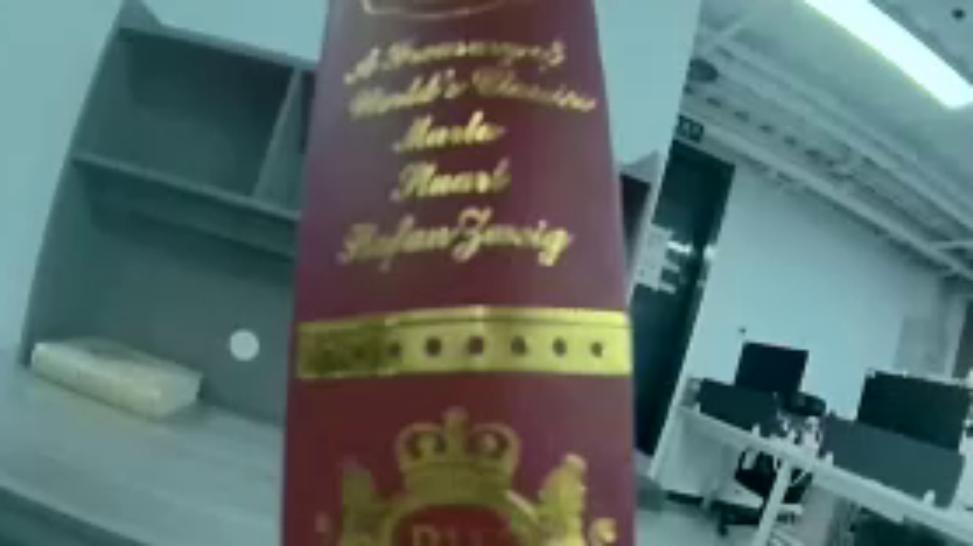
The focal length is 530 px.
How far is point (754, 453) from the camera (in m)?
3.36
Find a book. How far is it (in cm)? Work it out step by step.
Pixel: (456, 306)
Endpoints: (285, 493), (631, 493)
Apparent size = 631 - 285 = 346 px
Real size ≈ 5.1 cm
Distance from the camera = focal length × real size / apparent size = 530 × 5.1 / 346 = 7.8 cm
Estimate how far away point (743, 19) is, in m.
2.19
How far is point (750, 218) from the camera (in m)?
3.55
